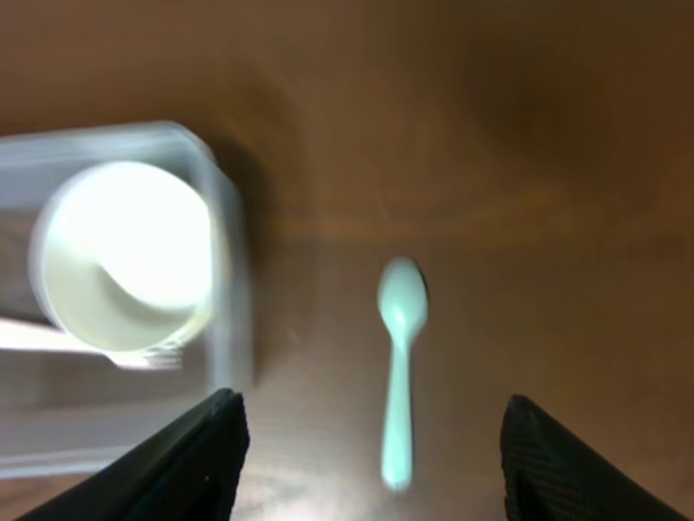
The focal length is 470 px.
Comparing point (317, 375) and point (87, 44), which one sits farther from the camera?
point (87, 44)

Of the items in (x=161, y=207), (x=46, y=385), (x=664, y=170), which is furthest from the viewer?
(x=46, y=385)

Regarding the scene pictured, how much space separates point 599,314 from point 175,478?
333 mm

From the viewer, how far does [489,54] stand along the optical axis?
0.348m

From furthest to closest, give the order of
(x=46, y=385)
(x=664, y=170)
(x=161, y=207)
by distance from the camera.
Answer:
(x=46, y=385) → (x=664, y=170) → (x=161, y=207)

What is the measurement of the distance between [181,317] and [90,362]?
8.9 cm

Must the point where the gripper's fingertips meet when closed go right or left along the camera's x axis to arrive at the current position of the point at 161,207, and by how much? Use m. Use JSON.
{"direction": "left", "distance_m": 0.121}

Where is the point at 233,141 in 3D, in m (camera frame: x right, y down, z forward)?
(-0.087, -0.092, 0.364)

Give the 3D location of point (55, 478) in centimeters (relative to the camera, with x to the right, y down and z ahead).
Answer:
(-21.9, 16.4, 36.0)

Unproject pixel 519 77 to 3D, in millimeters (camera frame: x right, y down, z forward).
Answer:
(130, -137, 345)

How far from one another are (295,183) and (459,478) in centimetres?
24.6

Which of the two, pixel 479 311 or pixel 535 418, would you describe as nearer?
pixel 535 418

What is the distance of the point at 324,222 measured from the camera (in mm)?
353

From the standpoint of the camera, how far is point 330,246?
351mm

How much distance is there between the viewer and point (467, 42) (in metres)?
0.350

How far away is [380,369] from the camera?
342 millimetres

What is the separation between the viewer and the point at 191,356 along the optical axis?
0.355 metres

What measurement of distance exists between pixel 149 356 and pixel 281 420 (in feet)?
0.362

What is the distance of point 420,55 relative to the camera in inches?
13.91

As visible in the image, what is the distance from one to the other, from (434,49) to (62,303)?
313mm

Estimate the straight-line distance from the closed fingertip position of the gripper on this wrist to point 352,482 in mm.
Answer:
275

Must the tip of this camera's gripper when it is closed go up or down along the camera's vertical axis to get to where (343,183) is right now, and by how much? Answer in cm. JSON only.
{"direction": "up", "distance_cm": 9.3}

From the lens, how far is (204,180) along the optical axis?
0.266 metres

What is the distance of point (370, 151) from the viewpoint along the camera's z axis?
0.353m

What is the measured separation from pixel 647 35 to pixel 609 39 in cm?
2.8

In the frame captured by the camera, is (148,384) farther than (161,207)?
Yes

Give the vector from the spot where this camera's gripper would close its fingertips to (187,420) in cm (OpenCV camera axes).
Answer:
(-3.0, -0.8, -1.6)
